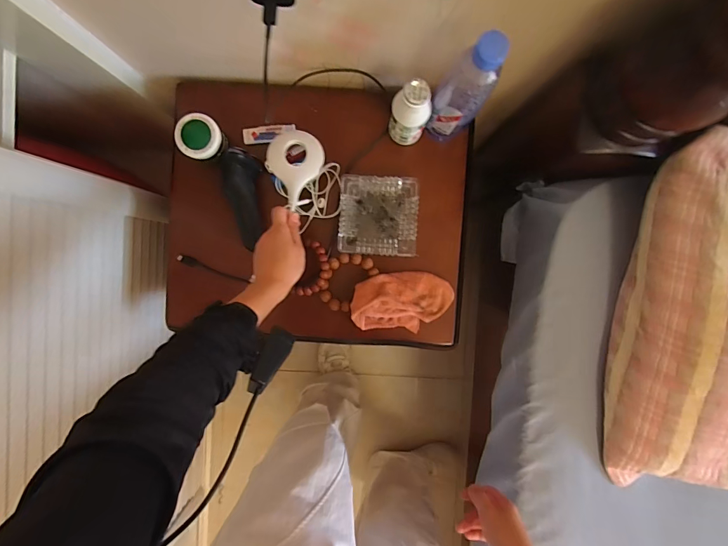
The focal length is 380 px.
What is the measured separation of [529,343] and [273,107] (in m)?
0.563

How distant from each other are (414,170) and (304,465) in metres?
0.483

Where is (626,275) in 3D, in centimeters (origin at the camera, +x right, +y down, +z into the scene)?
(37.3, 0.3, 54.3)

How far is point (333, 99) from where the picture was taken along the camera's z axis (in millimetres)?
673

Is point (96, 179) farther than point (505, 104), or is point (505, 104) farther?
point (505, 104)

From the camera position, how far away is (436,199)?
0.605m

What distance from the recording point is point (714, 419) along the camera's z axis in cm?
47.6

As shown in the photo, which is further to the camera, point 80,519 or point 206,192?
point 206,192

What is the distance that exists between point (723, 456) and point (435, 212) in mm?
501

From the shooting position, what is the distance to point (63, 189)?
50.3 cm

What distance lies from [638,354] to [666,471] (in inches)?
6.67

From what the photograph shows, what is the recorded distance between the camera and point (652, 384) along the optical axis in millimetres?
498

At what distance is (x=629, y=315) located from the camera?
0.521m

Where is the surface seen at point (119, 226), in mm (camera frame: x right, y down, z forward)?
(-393, -74, 615)

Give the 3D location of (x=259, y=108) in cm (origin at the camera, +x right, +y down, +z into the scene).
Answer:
(-18.0, -28.2, 65.7)

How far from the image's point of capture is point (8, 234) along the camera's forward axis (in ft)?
1.418

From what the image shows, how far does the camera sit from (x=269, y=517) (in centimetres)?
46.2

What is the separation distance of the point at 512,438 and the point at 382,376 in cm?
53.6

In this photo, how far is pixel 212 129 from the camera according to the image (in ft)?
1.761

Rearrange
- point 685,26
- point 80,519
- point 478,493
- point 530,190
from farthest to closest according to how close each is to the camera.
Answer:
point 530,190
point 478,493
point 685,26
point 80,519

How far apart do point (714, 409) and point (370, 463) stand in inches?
32.38

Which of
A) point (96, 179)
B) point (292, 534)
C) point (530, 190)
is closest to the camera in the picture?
point (292, 534)

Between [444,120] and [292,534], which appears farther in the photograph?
[444,120]
